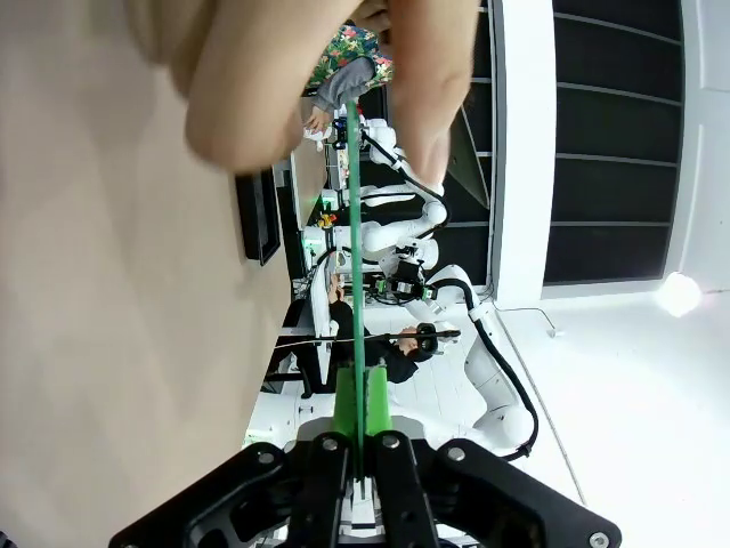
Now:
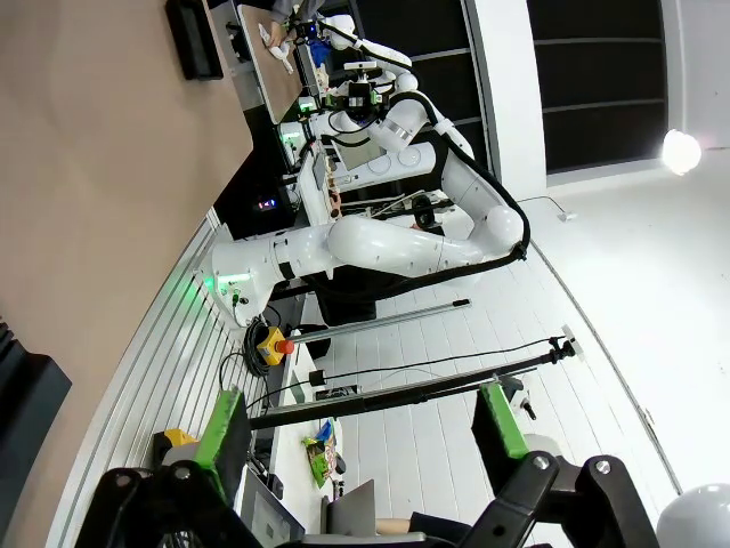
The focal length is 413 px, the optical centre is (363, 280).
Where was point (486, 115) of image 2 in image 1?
[494, 222]
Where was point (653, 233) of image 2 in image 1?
[636, 360]
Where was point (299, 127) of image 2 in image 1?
[322, 234]
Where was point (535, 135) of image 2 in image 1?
[538, 248]
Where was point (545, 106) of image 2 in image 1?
[553, 220]
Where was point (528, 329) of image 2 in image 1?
hidden
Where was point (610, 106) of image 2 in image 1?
[616, 227]
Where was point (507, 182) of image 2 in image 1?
[502, 289]
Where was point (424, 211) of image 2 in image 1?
[428, 338]
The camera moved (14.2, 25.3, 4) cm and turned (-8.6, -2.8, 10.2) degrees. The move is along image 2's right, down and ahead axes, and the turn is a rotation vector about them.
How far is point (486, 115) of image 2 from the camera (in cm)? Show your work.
Match in image 1: (494, 222)
Lens distortion: too large to triangulate
Depth ≈ 438.9 cm
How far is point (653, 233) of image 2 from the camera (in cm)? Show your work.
Match in image 1: (636, 360)
Lens distortion: too large to triangulate
Depth ≈ 353.8 cm
